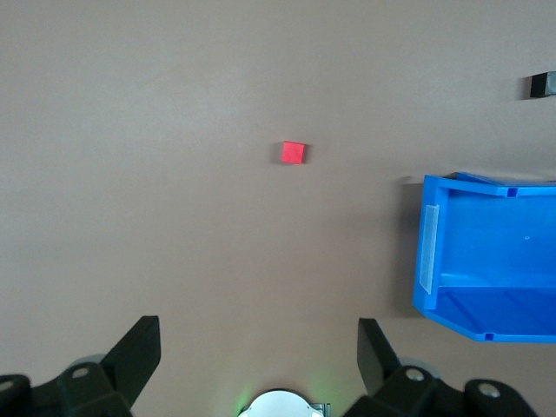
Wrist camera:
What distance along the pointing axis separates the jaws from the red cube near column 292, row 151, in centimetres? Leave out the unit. 42.4
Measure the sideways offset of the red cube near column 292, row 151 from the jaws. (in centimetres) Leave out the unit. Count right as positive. 2.9
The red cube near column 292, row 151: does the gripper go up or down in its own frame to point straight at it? up
